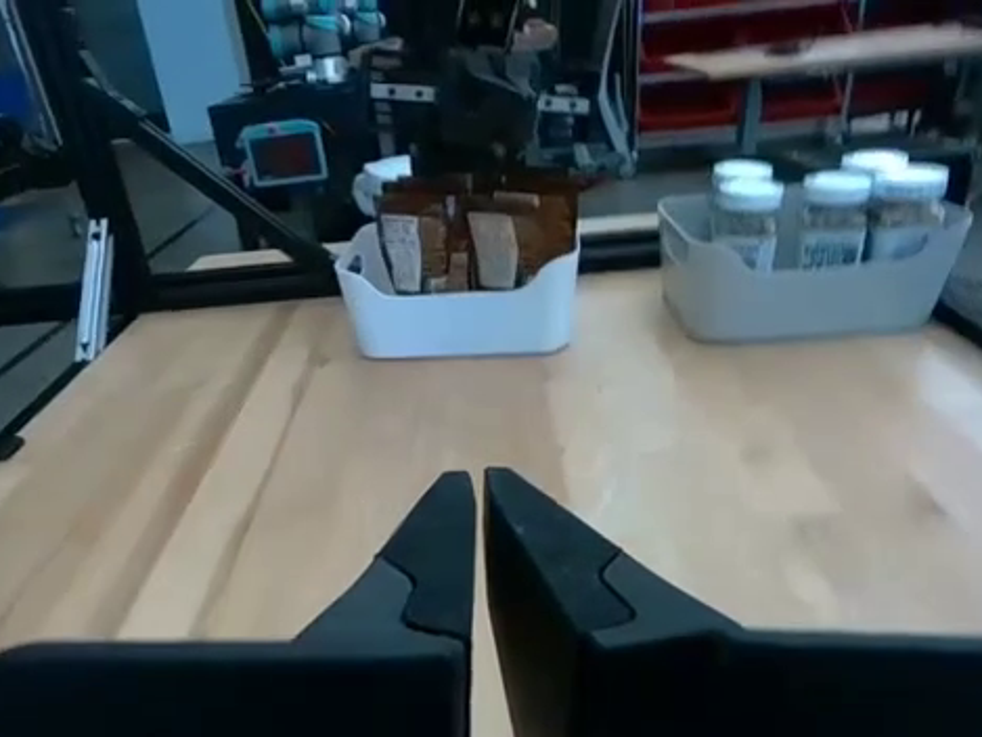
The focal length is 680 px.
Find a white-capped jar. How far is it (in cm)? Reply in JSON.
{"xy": [905, 212], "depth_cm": 48.0}
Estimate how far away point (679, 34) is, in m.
3.587
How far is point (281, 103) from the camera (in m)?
2.615
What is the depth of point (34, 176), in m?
0.863
